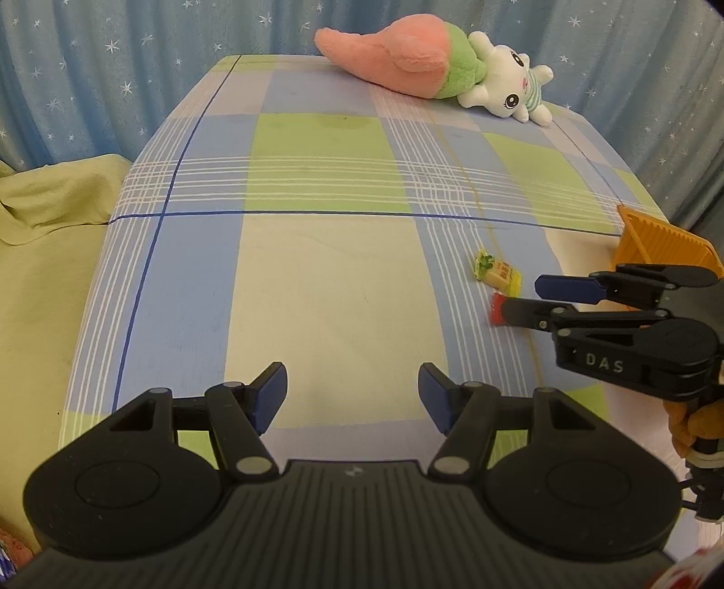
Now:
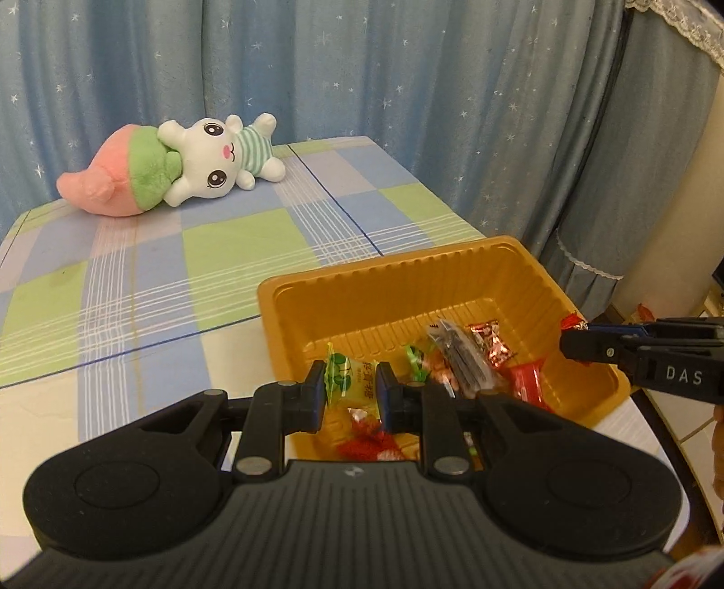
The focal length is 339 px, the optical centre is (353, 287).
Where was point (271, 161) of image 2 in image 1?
[542, 107]
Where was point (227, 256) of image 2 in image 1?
[535, 171]
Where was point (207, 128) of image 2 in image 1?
[513, 55]
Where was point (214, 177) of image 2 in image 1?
[511, 99]
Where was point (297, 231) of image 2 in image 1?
[577, 175]
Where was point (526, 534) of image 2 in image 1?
on the gripper
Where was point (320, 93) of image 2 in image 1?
[558, 64]
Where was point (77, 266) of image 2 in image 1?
[363, 118]
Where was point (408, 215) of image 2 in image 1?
[637, 198]
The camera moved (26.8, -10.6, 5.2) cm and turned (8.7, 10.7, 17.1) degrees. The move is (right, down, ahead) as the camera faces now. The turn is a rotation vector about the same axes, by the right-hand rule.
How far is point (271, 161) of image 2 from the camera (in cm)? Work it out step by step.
Match in image 1: (542, 107)
Lens distortion: too large to triangulate
Depth ≈ 49.7 cm
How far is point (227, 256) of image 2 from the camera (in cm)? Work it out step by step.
Match in image 1: (535, 171)
Lens distortion: too large to triangulate
Depth ≈ 38.5 cm
